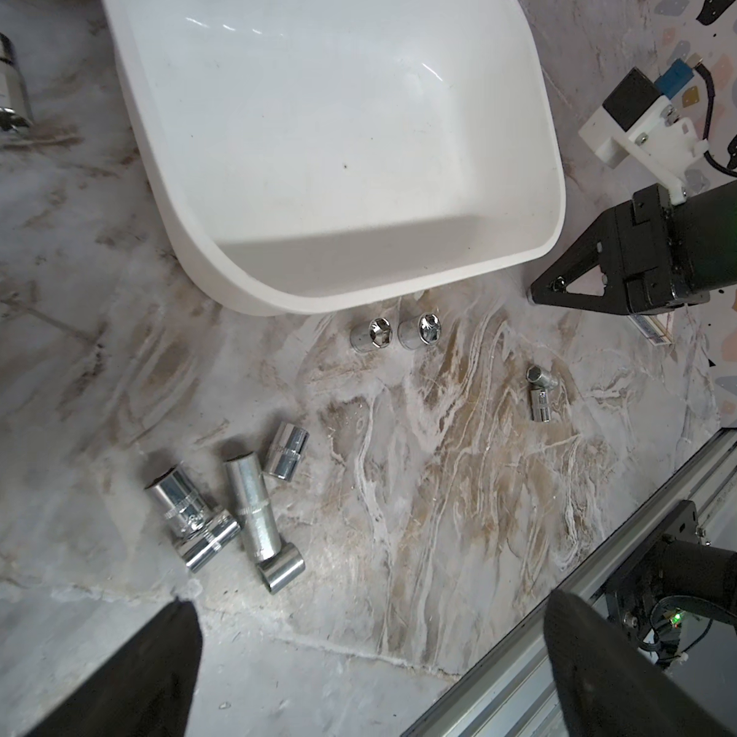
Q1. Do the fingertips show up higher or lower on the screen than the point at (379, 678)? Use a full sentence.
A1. The fingertips are higher in the picture.

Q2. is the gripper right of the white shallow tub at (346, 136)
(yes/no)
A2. Yes.

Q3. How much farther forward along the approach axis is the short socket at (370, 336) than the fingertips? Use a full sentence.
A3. The gripper's remaining advance to be level with the short socket at (370, 336) is 16.2 centimetres.

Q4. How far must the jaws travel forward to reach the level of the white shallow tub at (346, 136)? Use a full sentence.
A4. In the gripper's forward direction, the gap from the tips to the white shallow tub at (346, 136) measures 22.6 centimetres.

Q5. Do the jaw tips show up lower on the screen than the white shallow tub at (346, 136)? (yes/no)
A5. Yes.

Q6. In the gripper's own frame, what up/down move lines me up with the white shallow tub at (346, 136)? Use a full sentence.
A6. The up/down offset of the white shallow tub at (346, 136) from the tool axis, in the gripper frame, is 10.0 centimetres up.

